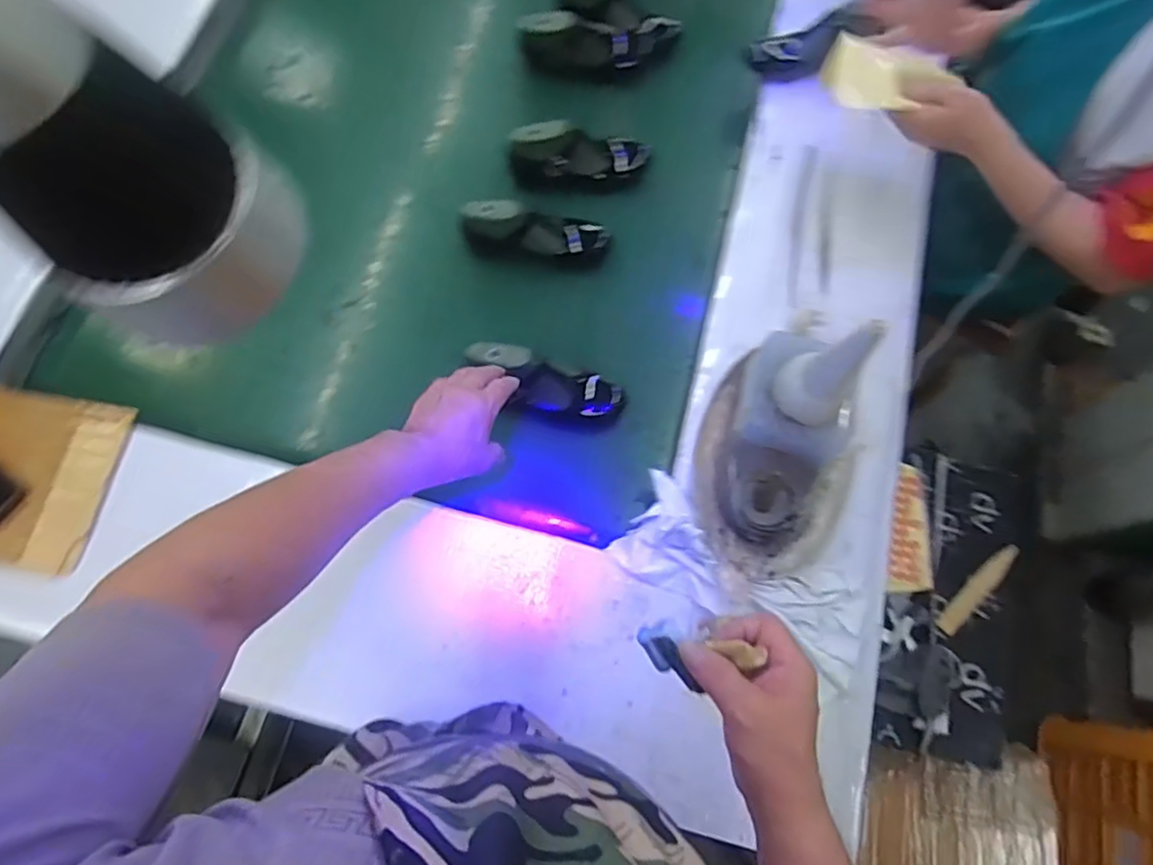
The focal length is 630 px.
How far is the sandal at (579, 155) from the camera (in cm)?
89.8
